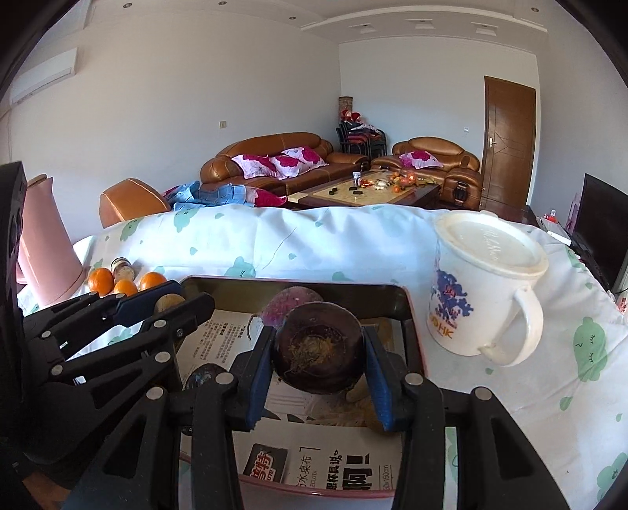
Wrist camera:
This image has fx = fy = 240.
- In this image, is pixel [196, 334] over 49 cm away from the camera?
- No.
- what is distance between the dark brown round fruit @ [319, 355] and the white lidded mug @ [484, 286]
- 11.2 cm.
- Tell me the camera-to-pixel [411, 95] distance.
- 297.6 cm.
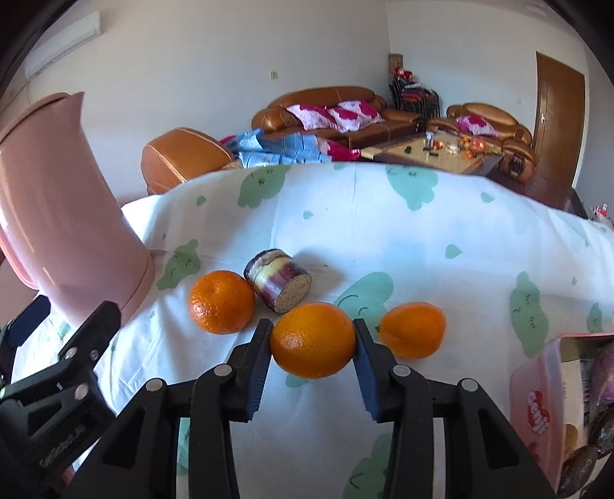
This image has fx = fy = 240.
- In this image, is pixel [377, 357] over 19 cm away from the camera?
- No.
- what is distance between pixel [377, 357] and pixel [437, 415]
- 3.3 cm.
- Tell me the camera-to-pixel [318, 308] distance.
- 10.6 cm.
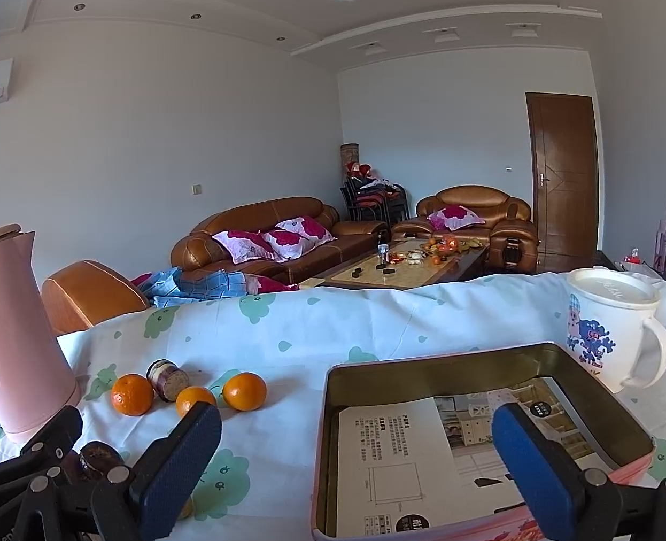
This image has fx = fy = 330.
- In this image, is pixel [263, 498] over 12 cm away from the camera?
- Yes.
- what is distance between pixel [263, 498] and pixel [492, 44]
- 472.4 cm.
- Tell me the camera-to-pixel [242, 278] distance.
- 157.5 cm.
